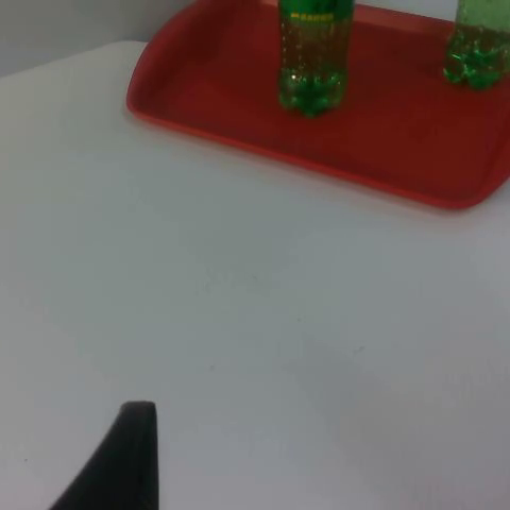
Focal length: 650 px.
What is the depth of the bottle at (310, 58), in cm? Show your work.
True size ≈ 5.7 cm
Opposite edges: (282, 58), (346, 58)
Apparent size = 346 - 282 = 64 px
Depth = focal length * true size / apparent size = 650 * 5.7 / 64 = 57.9 cm
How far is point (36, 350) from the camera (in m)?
0.484
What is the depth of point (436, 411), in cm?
42.0
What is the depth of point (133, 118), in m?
0.653
